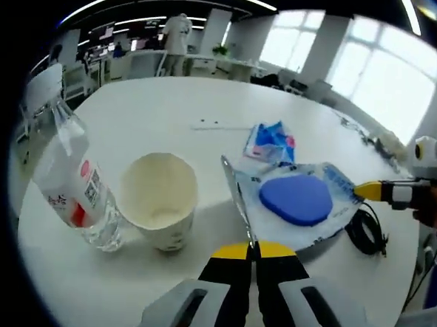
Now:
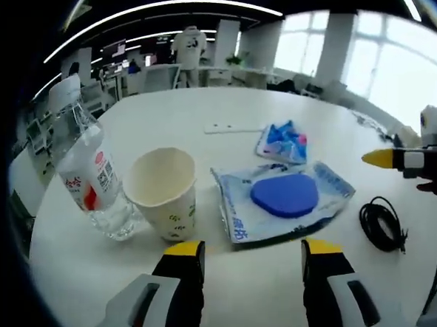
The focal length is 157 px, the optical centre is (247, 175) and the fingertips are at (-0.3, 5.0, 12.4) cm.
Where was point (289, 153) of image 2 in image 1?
[279, 157]
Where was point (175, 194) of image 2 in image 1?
[176, 209]
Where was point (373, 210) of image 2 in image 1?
[357, 214]
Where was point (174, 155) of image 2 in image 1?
[170, 162]
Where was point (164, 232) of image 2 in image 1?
[161, 243]
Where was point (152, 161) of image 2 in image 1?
[146, 167]
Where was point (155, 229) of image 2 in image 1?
[148, 239]
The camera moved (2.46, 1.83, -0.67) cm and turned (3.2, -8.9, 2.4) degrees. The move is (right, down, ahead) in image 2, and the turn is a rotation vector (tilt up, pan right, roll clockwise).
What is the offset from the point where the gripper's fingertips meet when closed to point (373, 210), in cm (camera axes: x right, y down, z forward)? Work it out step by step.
Same point in image 1: (357, 214)
Lens distortion: too large to triangulate
Depth by eye ≈ 21.0 cm
Right of the camera ≈ 22.6 cm
Down from the camera ≈ 6.3 cm
Offset = (right, down, depth) − fingertips = (22.6, 6.3, 21.0) − (-0.3, 5.0, 12.4) = (22.9, 1.3, 8.6) cm
Between the fingers? no
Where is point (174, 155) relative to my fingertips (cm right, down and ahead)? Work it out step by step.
Same point in image 1: (170, 162)
Lens distortion: small
With the camera's turn undone = (170, 162) rotated by (-3.2, 8.9, -2.4) degrees = (198, 174)
Parallax in x = 198 − 174 = 24 px
Pixels from centre = 198 − 247 = -49 px
Depth = (focal length × move right − pixels from centre × move ahead) / parallax = (157 × 2.46 − (-49) × (-0.67)) / 24 = (386.22 − 32.83) / 24 = 353.39 / 24 = 14.7 cm
Right of the camera ≈ -7.4 cm
Down from the camera ≈ -2.0 cm
Offset = (right, down, depth) − fingertips = (-7.4, -2.0, 14.7) − (-0.3, 5.0, 12.4) = (-7.1, -7.0, 2.3) cm
Between the fingers? no
